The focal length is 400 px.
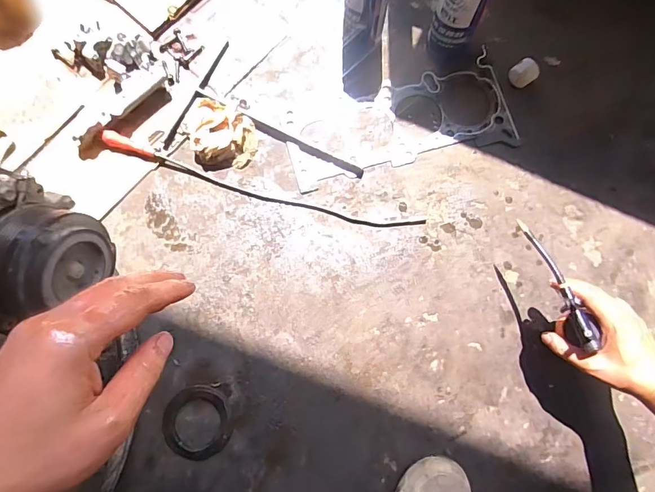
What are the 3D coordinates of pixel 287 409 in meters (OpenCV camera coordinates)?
(-0.057, 0.231, 0.571)

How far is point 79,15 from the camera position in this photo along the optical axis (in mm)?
651

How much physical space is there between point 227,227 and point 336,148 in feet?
0.68

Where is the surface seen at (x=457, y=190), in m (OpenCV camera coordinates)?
(0.202, -0.086, 0.625)

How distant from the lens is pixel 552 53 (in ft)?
2.17

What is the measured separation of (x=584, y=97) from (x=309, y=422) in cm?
67.4

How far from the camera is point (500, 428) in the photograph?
0.57m

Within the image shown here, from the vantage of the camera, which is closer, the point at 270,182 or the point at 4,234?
the point at 4,234

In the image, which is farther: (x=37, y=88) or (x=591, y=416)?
(x=37, y=88)

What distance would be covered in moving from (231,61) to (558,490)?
808 millimetres

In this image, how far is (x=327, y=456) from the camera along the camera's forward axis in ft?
1.85

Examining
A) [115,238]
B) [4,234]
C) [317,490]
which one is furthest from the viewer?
[115,238]

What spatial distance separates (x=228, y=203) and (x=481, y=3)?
45.1 centimetres

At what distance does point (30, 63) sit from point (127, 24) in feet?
0.56

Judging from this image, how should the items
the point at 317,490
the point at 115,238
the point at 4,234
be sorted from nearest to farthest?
the point at 4,234, the point at 317,490, the point at 115,238

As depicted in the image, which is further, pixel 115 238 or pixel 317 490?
pixel 115 238

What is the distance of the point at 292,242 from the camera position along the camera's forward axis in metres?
0.61

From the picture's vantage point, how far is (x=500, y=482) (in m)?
0.57

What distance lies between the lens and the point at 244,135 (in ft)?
2.07

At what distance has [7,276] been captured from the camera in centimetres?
32.8

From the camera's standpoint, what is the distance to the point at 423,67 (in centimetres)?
66.4

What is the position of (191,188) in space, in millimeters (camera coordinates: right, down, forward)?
(-212, -89, 630)

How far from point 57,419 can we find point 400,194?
0.52m
